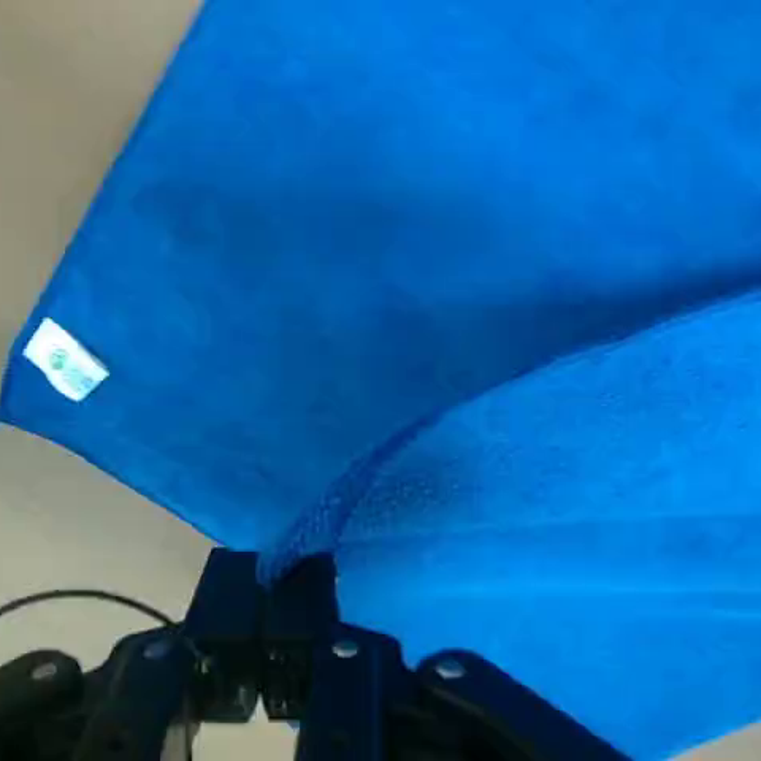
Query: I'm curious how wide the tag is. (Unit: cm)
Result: 3.6 cm
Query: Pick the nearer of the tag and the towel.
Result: the towel
